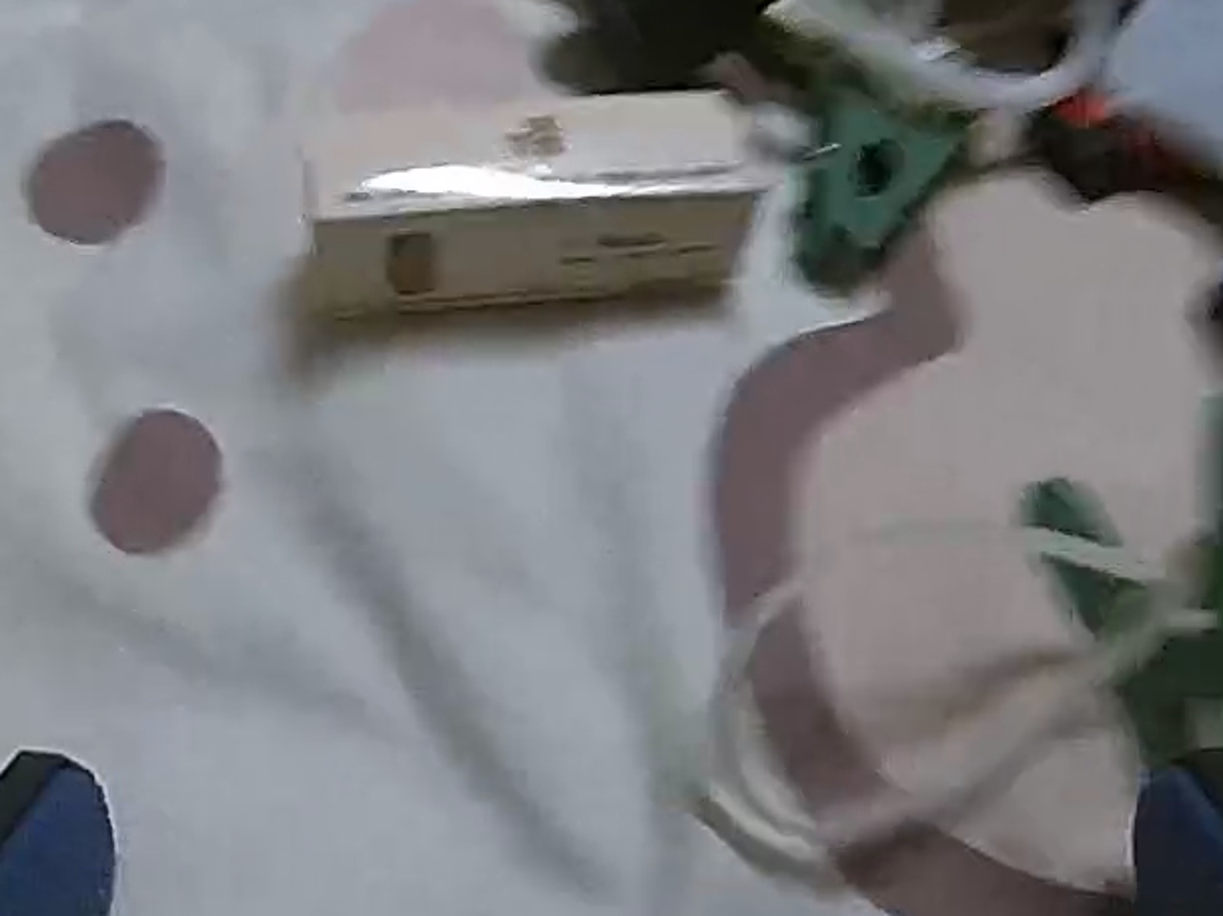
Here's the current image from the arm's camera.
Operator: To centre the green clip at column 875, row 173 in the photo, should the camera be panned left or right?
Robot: Right
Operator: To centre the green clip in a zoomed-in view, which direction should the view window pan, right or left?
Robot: Right
